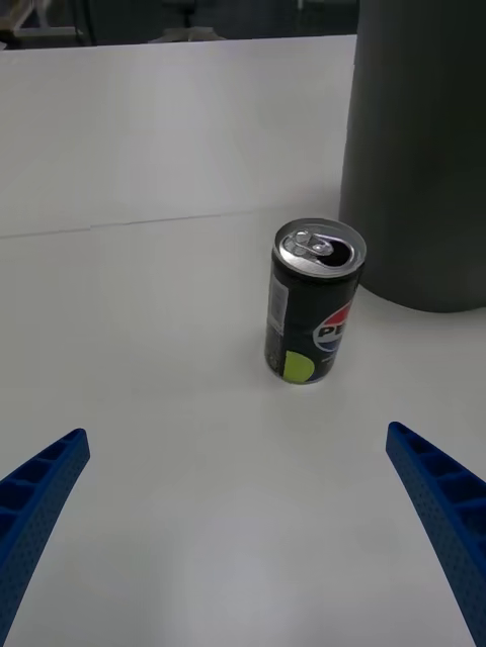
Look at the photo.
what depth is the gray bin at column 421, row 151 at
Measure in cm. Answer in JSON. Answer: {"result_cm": 25}
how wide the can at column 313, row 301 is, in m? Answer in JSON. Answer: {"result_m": 0.05}
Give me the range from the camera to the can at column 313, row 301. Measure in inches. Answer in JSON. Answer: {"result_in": 9}
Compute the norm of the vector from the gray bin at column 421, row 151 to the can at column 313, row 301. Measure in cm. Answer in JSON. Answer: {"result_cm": 12}
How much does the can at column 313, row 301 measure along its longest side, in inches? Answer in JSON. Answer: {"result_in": 4}
